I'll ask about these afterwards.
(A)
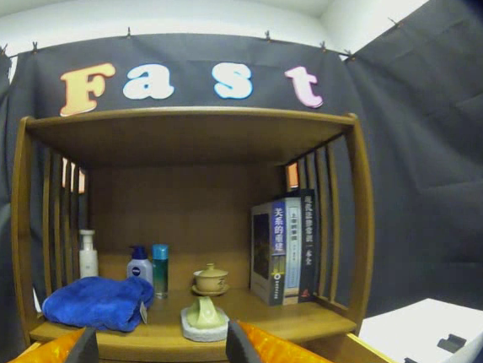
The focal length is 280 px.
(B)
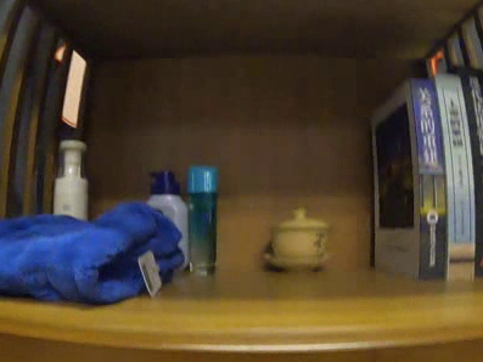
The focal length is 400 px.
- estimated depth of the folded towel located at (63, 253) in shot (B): 24 cm
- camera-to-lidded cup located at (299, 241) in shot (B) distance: 47 cm
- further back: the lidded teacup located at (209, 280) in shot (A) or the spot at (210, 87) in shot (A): The spot at (210, 87) in shot (A)
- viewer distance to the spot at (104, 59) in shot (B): 60 cm
